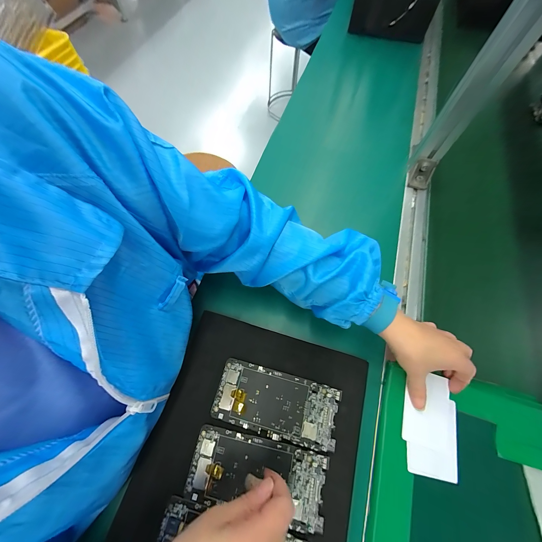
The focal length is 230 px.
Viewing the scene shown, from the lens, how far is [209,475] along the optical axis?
267 millimetres

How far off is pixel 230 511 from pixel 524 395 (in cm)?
39.0

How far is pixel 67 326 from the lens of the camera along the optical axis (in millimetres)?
150

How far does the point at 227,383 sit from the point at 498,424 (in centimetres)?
34.2

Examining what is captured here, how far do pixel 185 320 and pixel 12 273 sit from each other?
0.157m

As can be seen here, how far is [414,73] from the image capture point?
724 millimetres

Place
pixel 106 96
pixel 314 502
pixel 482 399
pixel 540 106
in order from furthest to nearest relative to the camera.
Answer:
1. pixel 540 106
2. pixel 482 399
3. pixel 314 502
4. pixel 106 96

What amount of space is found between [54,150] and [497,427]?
0.518 metres

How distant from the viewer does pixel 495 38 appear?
288 millimetres

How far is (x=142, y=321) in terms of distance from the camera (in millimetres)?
222

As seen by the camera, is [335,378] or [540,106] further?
[540,106]

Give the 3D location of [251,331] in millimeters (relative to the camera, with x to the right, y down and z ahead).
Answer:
(-29, 88, 339)

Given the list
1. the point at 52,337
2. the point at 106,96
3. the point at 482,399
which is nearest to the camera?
the point at 52,337

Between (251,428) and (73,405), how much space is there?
0.624 ft

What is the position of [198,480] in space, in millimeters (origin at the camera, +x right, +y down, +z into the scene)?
(-83, 241, 266)

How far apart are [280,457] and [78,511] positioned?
0.192 m

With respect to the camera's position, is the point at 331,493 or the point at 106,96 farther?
the point at 331,493

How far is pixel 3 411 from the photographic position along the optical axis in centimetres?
14.9

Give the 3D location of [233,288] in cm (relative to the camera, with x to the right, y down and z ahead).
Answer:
(-6.2, 2.8, 38.0)

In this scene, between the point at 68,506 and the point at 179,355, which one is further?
the point at 179,355

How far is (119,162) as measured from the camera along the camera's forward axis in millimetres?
183

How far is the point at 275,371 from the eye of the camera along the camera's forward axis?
0.314 metres

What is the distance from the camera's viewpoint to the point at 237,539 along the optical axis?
17.4 cm
